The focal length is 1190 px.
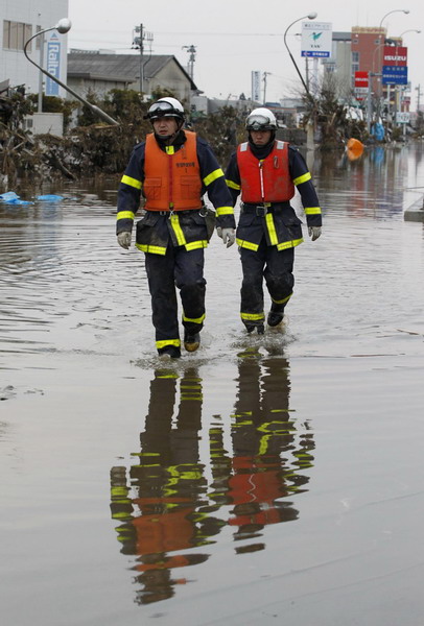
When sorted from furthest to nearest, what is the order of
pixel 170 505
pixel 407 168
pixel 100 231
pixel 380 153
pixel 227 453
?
1. pixel 380 153
2. pixel 407 168
3. pixel 100 231
4. pixel 227 453
5. pixel 170 505

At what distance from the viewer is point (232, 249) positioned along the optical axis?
1473cm

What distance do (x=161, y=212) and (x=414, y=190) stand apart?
21681 millimetres

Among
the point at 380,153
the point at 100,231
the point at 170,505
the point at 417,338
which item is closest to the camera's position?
the point at 170,505

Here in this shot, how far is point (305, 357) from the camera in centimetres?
793

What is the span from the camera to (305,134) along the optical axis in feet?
243

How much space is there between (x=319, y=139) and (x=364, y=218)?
54.1 metres

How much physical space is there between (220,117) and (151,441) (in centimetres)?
4428

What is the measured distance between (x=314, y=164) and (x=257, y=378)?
38163 mm

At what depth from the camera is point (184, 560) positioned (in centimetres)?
399

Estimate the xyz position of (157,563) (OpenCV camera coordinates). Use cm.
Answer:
(-18, 83, 396)

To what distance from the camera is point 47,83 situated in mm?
49594

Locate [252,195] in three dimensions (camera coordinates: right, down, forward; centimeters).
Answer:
(29, -85, 866)

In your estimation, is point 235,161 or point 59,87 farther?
point 59,87

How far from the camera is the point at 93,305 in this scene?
992 centimetres

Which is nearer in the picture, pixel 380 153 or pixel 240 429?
pixel 240 429

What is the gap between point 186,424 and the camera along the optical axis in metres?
6.11

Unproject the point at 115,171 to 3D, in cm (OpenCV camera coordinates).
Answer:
(-256, -374, 3155)

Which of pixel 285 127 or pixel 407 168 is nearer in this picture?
pixel 407 168

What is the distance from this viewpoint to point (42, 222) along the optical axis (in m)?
17.6

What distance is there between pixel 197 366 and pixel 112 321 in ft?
5.25

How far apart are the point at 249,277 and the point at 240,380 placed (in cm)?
173

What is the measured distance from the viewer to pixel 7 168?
25.3 meters
